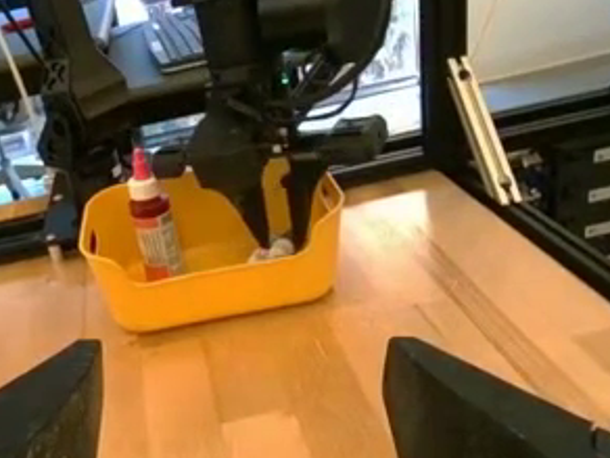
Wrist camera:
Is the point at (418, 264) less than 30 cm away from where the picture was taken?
no
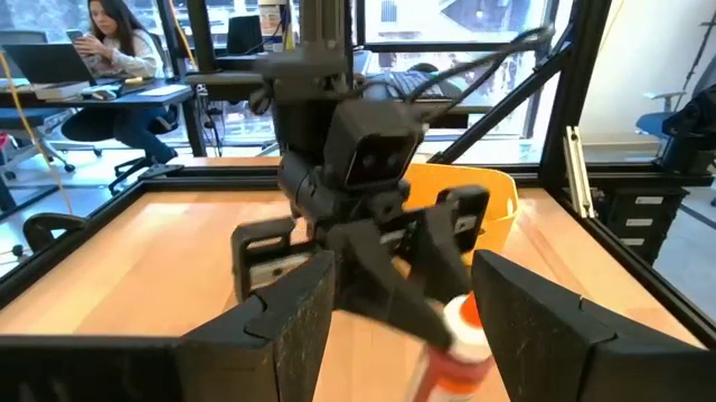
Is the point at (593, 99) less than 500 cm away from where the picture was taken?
yes
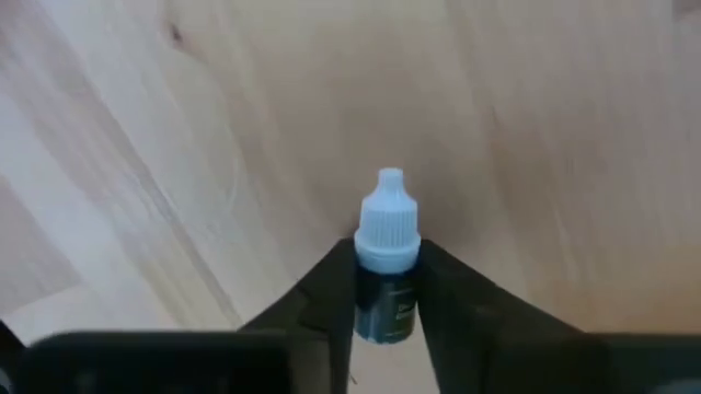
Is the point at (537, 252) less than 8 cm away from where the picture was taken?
no
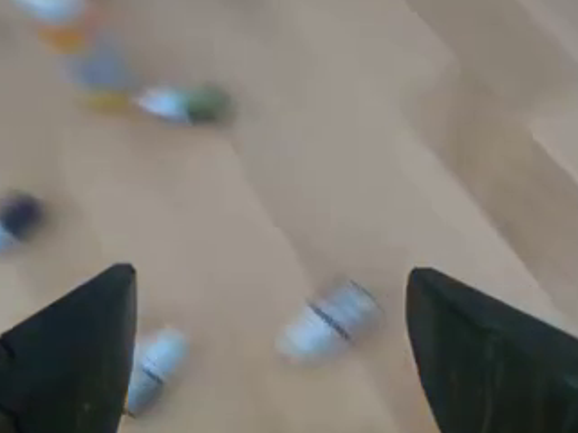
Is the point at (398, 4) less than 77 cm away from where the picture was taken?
yes
